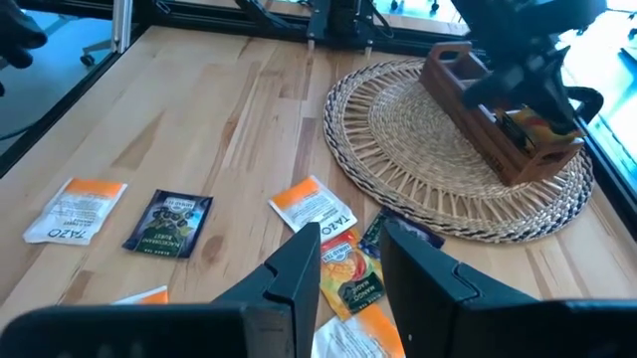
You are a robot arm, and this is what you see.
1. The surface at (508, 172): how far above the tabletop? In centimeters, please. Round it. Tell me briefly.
Its height is 2 cm.
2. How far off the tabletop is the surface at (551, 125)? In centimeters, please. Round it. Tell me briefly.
It's 8 cm up.
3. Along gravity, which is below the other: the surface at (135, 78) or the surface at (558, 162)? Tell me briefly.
It's the surface at (135, 78).
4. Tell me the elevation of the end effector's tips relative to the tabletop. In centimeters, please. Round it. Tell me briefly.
The drop is 20 cm.
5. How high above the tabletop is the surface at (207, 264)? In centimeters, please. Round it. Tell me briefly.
It's 0 cm up.
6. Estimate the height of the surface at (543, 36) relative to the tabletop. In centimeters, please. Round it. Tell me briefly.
Its height is 16 cm.
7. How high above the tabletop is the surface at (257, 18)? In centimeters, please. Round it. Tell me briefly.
It's 3 cm up.
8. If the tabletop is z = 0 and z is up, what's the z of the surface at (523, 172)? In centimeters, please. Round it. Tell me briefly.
Its height is 3 cm.
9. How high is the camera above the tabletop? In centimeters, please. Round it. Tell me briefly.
It's 30 cm up.
